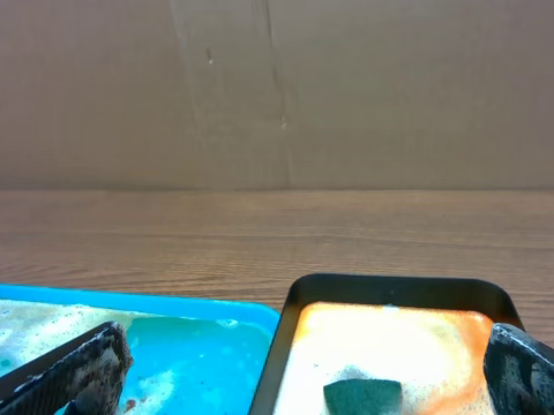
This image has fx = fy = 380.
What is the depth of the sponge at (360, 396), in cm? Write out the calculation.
Actual size ≈ 4.9 cm
Opposite edges: (324, 396), (399, 396)
Apparent size = 399 - 324 = 75 px
Depth = focal length × actual size / apparent size = 380 × 4.9 / 75 = 24.8 cm
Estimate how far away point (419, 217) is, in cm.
53.0
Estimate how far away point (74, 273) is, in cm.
47.3
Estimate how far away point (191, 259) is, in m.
0.480
